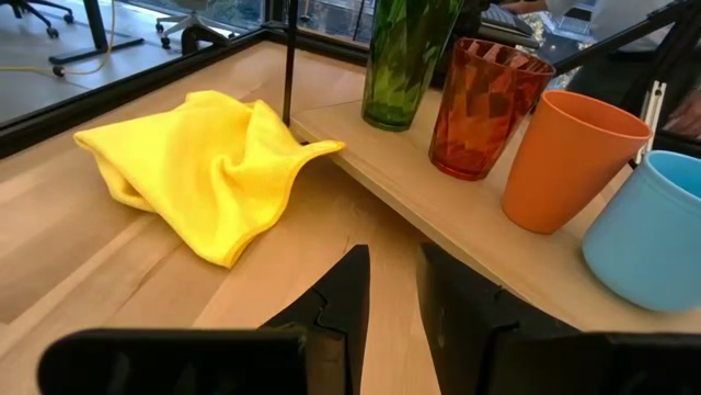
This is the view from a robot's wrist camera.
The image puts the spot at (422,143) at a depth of 398 millimeters.
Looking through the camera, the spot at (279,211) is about 297 millimeters away.
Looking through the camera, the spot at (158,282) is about 228 millimeters away.
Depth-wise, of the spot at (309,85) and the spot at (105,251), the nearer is the spot at (105,251).
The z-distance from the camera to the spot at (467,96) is 300 millimeters.
